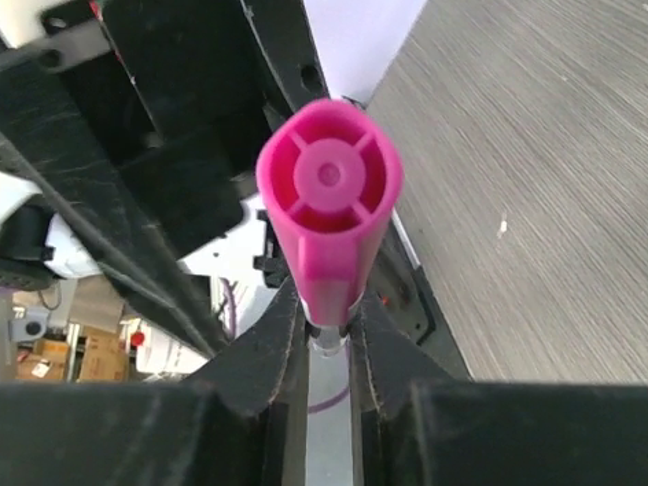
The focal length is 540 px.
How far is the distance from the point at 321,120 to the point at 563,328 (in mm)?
355

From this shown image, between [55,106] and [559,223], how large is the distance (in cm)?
34.8

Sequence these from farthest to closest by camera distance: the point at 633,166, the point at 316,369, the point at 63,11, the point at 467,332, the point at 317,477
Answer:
the point at 316,369 → the point at 317,477 → the point at 467,332 → the point at 633,166 → the point at 63,11

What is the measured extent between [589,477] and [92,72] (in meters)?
0.17

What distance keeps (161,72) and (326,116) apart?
118 millimetres

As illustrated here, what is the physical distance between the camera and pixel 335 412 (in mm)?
621

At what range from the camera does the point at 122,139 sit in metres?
0.18

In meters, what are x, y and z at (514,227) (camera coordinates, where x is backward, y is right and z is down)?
(-0.432, 0.155, -0.013)

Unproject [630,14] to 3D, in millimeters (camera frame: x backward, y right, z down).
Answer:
(-367, 219, -163)

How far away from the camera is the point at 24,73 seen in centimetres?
14.3

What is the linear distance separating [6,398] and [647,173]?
382 mm

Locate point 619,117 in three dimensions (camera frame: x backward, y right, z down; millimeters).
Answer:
(-360, 205, -87)

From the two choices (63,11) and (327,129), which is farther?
(63,11)

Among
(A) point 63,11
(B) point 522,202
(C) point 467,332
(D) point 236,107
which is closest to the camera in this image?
(A) point 63,11

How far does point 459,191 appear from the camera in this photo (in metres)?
0.50

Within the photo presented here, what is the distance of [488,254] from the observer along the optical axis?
45.3cm

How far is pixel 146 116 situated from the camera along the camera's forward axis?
177 mm

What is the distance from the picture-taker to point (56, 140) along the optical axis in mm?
151

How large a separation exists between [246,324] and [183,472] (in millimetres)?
918

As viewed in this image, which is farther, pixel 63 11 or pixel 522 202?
pixel 522 202

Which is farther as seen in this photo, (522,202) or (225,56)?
(522,202)

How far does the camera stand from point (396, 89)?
64.6 centimetres

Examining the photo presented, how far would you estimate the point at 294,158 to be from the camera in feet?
0.23
